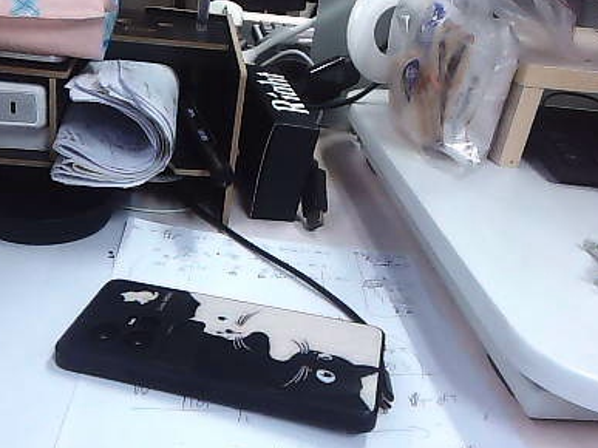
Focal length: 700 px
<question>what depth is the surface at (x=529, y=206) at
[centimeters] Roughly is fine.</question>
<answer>Roughly 51 cm from the viewpoint.</answer>
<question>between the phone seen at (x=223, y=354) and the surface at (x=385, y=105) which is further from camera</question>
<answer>The surface at (x=385, y=105) is further away.</answer>
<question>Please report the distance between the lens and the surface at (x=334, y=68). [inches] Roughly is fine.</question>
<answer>Close to 27 in.</answer>
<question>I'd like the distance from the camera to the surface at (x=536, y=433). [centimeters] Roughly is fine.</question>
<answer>Approximately 38 cm.</answer>
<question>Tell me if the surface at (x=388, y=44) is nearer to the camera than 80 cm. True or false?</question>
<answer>True.</answer>
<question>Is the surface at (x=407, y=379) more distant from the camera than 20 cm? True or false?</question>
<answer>True.</answer>
